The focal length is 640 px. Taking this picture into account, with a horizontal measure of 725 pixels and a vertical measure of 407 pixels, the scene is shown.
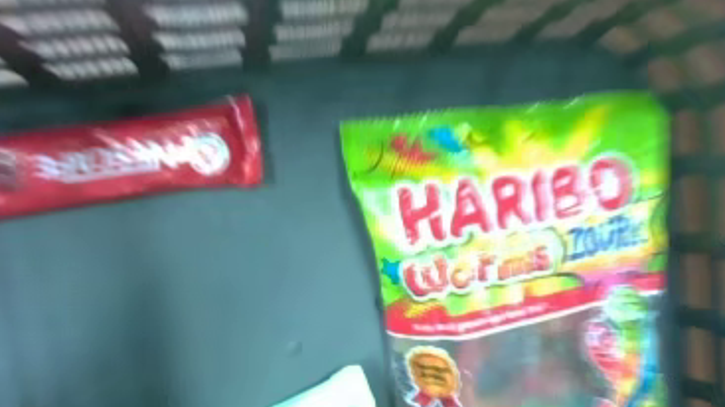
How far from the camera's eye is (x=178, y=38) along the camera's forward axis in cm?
20.2

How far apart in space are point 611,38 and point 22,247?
0.242 m

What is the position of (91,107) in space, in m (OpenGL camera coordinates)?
(-0.098, 0.034, -0.238)

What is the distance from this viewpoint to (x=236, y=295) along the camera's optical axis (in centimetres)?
25.7

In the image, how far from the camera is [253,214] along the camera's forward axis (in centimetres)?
25.7

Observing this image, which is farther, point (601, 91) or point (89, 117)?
point (601, 91)

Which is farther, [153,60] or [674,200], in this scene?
[674,200]

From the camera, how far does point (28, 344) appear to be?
9.55 inches

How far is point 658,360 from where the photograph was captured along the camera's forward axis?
27.8 cm

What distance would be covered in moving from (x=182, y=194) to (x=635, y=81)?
7.62 inches

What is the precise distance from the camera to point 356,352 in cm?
26.8

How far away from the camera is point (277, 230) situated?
0.849 feet

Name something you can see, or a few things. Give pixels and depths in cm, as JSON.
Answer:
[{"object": "red bar", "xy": [22, 174], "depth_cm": 23.1}, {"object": "green candy bag", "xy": [524, 303], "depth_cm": 25.8}]

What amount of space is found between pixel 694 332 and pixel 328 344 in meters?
0.166

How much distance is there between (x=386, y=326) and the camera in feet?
0.865

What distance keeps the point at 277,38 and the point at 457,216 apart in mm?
97

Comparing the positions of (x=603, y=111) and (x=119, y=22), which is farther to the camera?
(x=603, y=111)

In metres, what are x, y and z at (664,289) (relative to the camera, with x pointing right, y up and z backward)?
(0.135, -0.038, -0.278)
